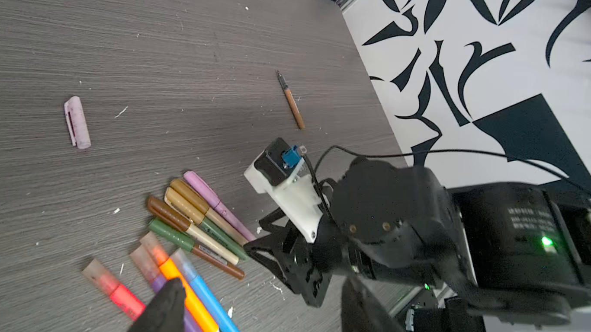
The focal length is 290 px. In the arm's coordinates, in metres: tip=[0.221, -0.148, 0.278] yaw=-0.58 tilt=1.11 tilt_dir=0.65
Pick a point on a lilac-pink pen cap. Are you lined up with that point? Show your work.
Lilac-pink pen cap: pixel (75, 120)
Spot straight below the gripper: (106, 311)
Error right in the picture ~ -0.078 m
Error up in the picture ~ 0.174 m
Picture right, in the arm's axes = (cos(yaw), sin(yaw)) = (cos(-0.58), sin(-0.58)) = (0.836, -0.548)
Picture up, in the arm's axes = (-sin(yaw), cos(yaw)) = (0.548, 0.836)
Move = error right * picture right + error up * picture up = -0.078 * (0.836, -0.548) + 0.174 * (0.548, 0.836) = (0.030, 0.188) m
Target = tip + move = (0.221, -0.148) + (0.030, 0.188) = (0.251, 0.040) m
Distance to move = sqrt(0.030**2 + 0.188**2) = 0.190 m
Lined up (within 0.02 m)? 0.190 >= 0.02, so no
